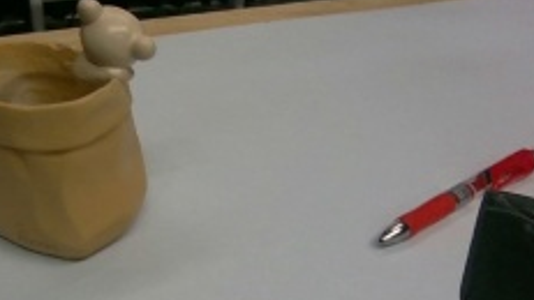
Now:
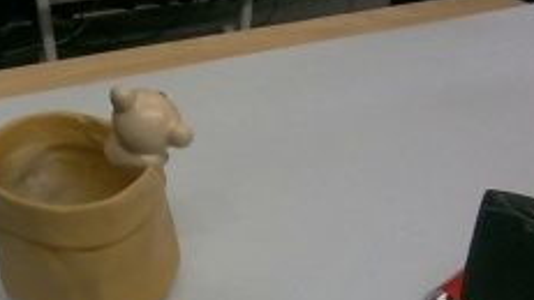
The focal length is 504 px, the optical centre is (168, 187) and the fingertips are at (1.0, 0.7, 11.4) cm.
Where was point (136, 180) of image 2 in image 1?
[101, 87]
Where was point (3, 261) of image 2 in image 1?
out of view
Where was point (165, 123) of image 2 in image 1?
[129, 35]
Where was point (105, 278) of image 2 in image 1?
[69, 184]
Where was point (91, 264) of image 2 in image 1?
[55, 168]
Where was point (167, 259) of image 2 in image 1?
[133, 179]
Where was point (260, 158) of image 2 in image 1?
[232, 111]
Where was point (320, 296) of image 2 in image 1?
[282, 226]
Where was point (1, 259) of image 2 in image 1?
out of view
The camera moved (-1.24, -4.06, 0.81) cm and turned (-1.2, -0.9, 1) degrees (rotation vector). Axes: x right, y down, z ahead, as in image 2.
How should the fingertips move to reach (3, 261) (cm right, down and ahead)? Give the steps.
Match in image 1: out of view, so can't triangulate
Depth ≈ 21.3 cm
Right of the camera = (x − centre x) × depth / focal length = (3 − 168) × 21.3 / 504 = -7.0 cm
Down from the camera = (y − centre y) × depth / focal length = (261 − 187) × 21.3 / 504 = 3.1 cm
Offset = (right, down, depth) − fingertips = (-7.0, 3.1, 21.3) − (1.0, 0.7, 11.4) = (-8.0, 2.4, 9.9) cm
Between the fingers? no
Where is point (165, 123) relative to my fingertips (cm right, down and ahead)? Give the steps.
Match in image 1: (129, 35)
Lens distortion: small
Corrected for the turn = (129, 35) rotated by (1.2, 0.9, -1) degrees = (134, 24)
Disparity in y = 24 − 123 = -99 px
Pixels from centre = 24 − 187 = -163 px
Depth = (focal length × move down − pixels from centre × move ahead) / disparity = (504 × (-4.06) − (-163) × 0.81) / (-99) = (-2046.24 − (-132.03)) / (-99) = -1914.21 / (-99) = 19.3 cm
Right of the camera = (x − centre x) × depth / focal length = (165 − 168) × 19.3 / 504 = -0.1 cm
Down from the camera = (y − centre y) × depth / focal length = (123 − 187) × 19.3 / 504 = -2.5 cm
Offset = (right, down, depth) − fingertips = (-0.1, -2.5, 19.3) − (1.0, 0.7, 11.4) = (-1.1, -3.2, 7.9) cm
Between the fingers? no
